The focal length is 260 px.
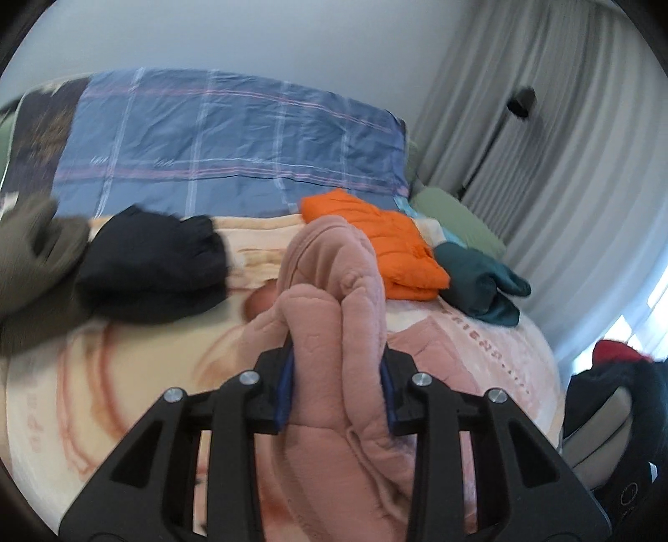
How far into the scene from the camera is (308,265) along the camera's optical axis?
0.123 meters

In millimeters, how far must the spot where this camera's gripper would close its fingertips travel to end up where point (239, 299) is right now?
289

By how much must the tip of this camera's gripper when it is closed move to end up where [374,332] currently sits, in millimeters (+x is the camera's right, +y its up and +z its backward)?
(15, 10, 34)

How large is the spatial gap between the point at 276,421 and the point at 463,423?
0.058 m

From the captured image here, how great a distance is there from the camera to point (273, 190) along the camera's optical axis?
83.2 centimetres

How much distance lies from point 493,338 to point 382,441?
0.541m

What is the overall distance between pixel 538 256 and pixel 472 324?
85.6 cm

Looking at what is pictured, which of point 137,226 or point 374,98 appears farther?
point 374,98

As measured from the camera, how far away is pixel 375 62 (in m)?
1.038

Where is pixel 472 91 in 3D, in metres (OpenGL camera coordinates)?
(0.806, 1.039, -1.103)

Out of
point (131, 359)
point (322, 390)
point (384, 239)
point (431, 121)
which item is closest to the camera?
point (322, 390)

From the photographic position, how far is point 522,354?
470 mm

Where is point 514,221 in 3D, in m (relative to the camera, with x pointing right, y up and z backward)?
(0.881, 0.229, -1.043)

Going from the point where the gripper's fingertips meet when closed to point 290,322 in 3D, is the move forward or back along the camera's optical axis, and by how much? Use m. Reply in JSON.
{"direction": "back", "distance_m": 0.024}

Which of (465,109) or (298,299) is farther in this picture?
(465,109)

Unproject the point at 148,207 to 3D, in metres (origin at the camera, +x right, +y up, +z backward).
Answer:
(-0.556, 0.182, -0.609)

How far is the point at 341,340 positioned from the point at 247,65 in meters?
1.164

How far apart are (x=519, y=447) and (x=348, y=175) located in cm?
111.2

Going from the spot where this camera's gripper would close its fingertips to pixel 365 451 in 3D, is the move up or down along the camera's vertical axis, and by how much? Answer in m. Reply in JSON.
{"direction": "down", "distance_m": 0.030}

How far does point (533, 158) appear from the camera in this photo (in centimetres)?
88.3

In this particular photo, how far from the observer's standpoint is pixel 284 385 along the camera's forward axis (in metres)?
0.081

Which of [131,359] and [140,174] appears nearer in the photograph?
[131,359]

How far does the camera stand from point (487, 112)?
1055 millimetres

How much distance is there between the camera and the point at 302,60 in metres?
0.878

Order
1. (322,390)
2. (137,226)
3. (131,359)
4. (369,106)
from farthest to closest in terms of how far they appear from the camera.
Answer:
(369,106), (137,226), (131,359), (322,390)

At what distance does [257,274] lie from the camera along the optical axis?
0.510 metres

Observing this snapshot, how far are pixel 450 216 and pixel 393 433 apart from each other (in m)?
1.231
